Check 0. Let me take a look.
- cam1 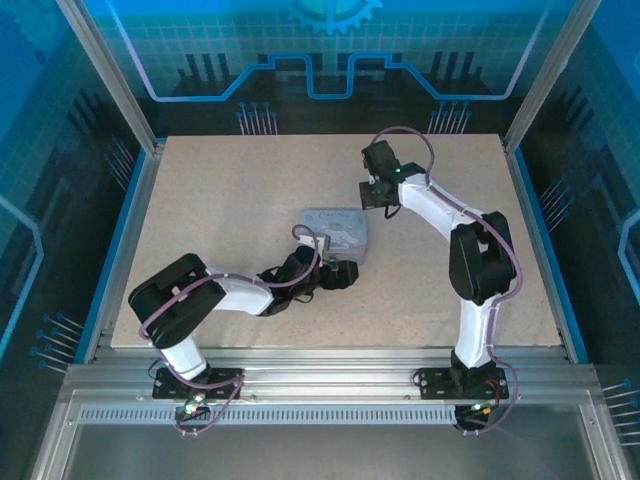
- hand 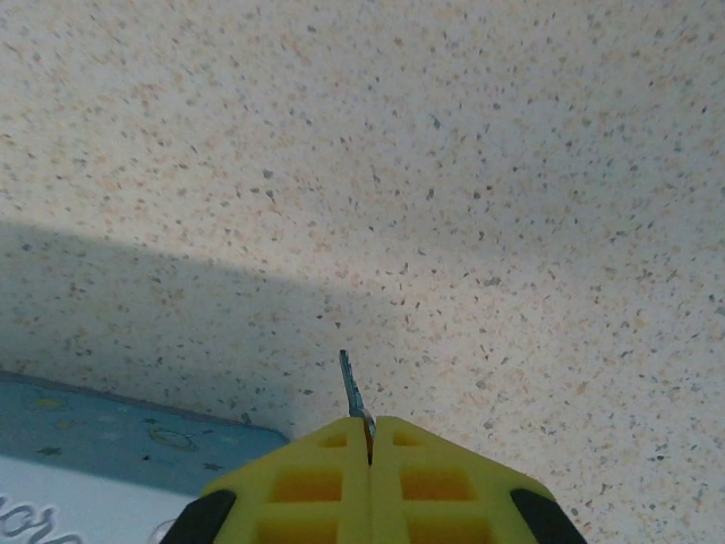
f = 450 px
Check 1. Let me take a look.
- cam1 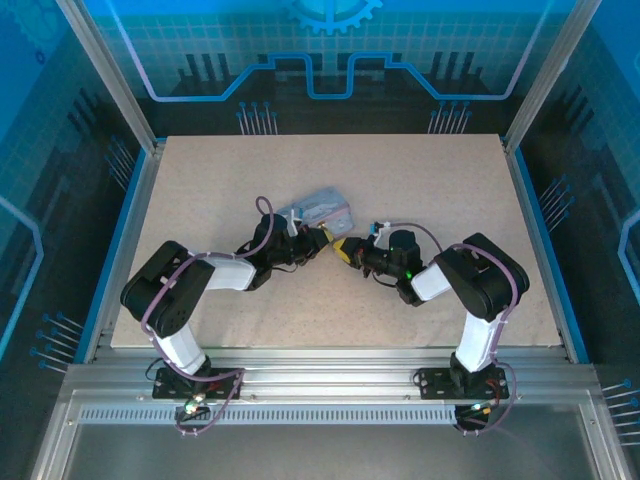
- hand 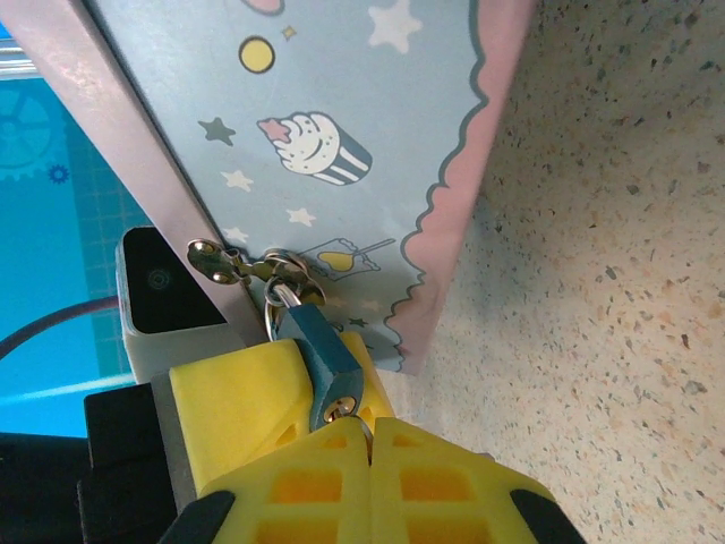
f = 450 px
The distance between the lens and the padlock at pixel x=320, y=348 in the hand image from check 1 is ten centimetres.
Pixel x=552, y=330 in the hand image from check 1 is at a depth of seventeen centimetres.
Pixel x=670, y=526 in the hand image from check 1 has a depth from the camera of thirteen centimetres.
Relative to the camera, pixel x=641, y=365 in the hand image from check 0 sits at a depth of nineteen centimetres.
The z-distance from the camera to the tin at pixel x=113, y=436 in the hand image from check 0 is fourteen centimetres.
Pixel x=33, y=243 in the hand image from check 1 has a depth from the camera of sixty-seven centimetres.
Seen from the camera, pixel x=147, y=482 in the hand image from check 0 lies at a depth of eleven centimetres.
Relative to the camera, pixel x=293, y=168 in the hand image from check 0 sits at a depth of twenty centimetres.
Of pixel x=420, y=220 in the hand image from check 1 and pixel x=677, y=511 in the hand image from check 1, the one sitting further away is pixel x=677, y=511 in the hand image from check 1.
